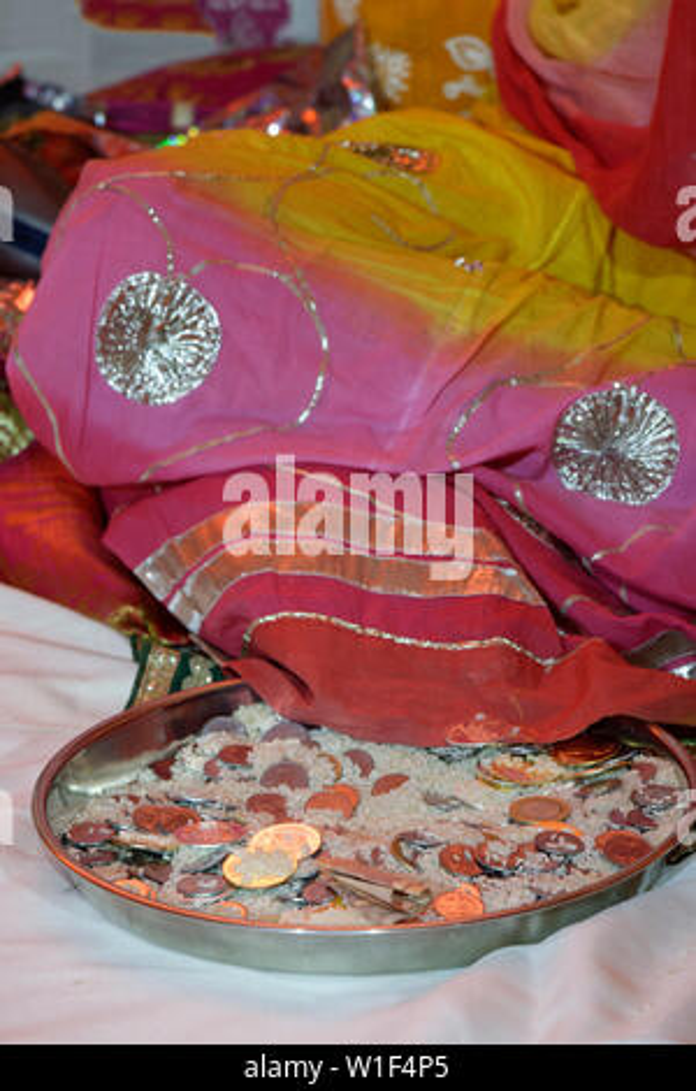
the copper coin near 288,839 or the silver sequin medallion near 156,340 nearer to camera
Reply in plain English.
I'd say the copper coin.
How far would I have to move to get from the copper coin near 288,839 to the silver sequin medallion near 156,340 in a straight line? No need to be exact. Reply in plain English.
It's about 0.31m.
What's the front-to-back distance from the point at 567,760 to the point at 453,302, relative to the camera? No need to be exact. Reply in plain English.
0.15m.
